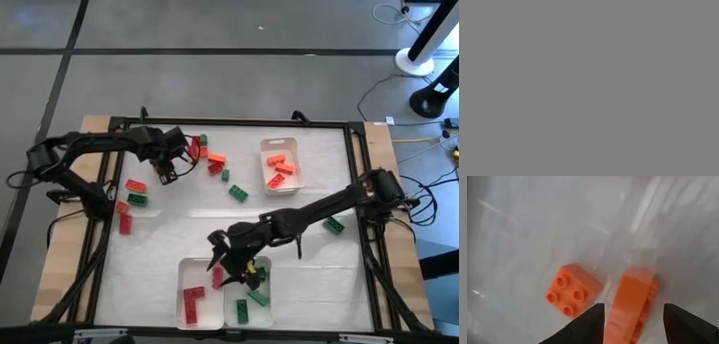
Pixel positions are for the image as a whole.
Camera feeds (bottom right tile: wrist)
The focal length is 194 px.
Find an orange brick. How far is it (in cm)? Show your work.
Pixel: (628, 314)
Endpoints: (611, 310), (645, 321)
Span in pixels = √((645 − 611)² + (321 − 310)²) = 36 px
Actual span ≈ 2.4 cm
Distance from the camera = focal length × actual span / span in pixels = 194 × 2.4 / 36 = 12.9 cm
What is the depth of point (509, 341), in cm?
20.6
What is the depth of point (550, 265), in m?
0.17
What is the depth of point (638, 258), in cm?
14.4
